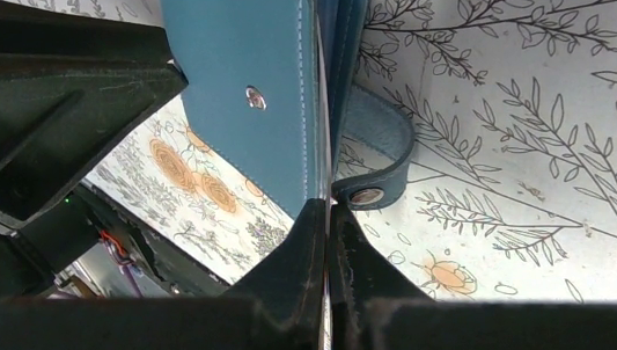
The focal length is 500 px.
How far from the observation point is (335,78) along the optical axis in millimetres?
141

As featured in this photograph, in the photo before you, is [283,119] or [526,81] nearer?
[526,81]

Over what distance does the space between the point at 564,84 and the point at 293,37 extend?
0.063m

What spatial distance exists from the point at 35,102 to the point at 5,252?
13.62 inches

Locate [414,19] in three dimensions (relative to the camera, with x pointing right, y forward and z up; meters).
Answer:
(0.027, 0.123, 0.039)

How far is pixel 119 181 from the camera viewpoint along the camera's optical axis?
404mm

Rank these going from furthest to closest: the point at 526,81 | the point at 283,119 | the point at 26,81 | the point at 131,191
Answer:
the point at 131,191 → the point at 26,81 → the point at 283,119 → the point at 526,81

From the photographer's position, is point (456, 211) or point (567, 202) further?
point (456, 211)

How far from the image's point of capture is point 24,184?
0.191m

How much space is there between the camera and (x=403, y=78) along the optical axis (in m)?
0.139

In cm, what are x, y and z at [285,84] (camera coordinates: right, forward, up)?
(-0.6, 13.5, 2.5)

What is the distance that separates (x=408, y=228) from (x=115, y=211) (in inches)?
14.11

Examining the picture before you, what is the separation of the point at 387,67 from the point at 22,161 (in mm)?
138

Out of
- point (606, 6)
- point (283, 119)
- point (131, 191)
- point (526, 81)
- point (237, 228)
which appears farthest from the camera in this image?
point (131, 191)

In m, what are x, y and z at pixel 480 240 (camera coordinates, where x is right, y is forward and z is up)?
(0.055, 0.159, -0.021)

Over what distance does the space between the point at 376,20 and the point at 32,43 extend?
0.440 feet

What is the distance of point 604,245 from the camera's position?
0.128 m

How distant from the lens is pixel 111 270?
64.9cm

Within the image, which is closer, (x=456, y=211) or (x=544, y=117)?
(x=544, y=117)

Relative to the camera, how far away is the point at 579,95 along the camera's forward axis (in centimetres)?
10.7

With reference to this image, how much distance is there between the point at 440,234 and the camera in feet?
0.564

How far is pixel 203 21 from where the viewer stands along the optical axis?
0.151m
